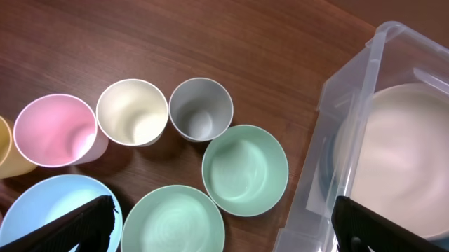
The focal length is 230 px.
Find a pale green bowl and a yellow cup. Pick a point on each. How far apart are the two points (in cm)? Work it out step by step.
Pale green bowl: pixel (245, 165), depth ~ 34.8 cm
Yellow cup: pixel (16, 165), depth ~ 23.8 cm
Difference in the image plane ~ 25.3 cm
Depth difference = 34.8 - 23.8 = 11.0 cm
Total distance = sqrt(difference in the image plane**2 + depth difference**2) = sqrt(25.3**2 + 11.0**2) = 27.6 cm
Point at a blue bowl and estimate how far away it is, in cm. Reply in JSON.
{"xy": [64, 192], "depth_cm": 28.5}
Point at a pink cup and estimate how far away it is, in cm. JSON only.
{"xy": [59, 138], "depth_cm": 28.7}
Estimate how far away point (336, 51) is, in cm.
43.3
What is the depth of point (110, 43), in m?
0.35
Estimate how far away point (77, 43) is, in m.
0.34
